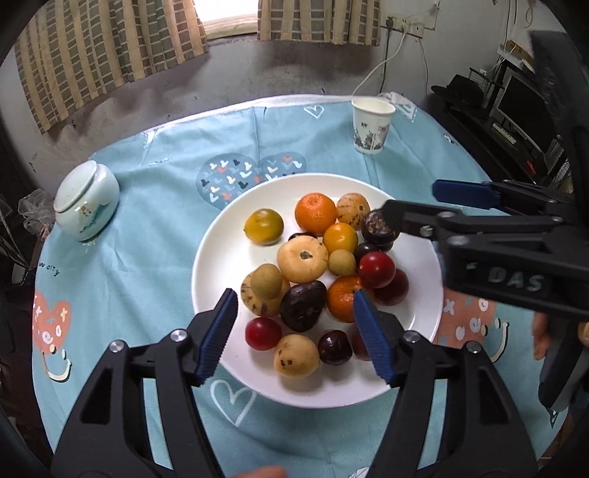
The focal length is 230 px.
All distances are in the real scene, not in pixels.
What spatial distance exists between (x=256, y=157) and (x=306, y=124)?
0.13m

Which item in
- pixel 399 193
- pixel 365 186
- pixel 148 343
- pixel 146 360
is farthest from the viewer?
pixel 399 193

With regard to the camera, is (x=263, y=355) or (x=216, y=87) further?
(x=216, y=87)

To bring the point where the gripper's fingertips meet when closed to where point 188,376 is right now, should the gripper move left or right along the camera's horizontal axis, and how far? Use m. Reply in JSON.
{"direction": "left", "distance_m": 0.036}

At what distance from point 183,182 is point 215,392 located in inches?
11.30

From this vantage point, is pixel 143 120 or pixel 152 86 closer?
pixel 152 86

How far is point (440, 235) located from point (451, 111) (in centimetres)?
118.7

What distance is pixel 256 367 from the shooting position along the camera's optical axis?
0.17 metres

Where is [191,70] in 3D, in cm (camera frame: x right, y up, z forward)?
(-40.1, 63.8, 64.5)

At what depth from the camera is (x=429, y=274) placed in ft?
0.69

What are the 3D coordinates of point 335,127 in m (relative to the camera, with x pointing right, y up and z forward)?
(0.076, 0.195, 0.380)

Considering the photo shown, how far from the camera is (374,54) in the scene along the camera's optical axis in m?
0.72

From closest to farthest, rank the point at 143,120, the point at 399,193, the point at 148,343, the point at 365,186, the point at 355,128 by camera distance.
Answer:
the point at 148,343, the point at 365,186, the point at 399,193, the point at 355,128, the point at 143,120

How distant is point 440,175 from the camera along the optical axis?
31.5 cm

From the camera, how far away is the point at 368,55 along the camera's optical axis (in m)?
0.72

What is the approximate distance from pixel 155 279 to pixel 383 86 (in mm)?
1132

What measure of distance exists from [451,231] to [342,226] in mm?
145

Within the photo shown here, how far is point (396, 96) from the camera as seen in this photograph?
1.514 feet

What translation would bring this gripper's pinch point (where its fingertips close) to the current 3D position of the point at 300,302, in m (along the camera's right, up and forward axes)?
(0.005, -0.022, 0.047)

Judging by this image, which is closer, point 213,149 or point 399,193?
point 399,193

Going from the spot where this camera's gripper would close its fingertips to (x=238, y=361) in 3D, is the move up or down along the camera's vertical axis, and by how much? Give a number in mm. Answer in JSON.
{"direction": "down", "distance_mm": 75}

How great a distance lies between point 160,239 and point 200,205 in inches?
2.86

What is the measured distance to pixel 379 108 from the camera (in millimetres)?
292

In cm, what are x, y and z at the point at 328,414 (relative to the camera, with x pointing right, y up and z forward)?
(3.1, -16.7, 15.7)

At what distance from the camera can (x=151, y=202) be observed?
11.61 inches

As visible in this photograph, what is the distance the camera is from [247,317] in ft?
0.67

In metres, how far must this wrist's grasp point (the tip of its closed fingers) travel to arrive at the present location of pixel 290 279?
0.06
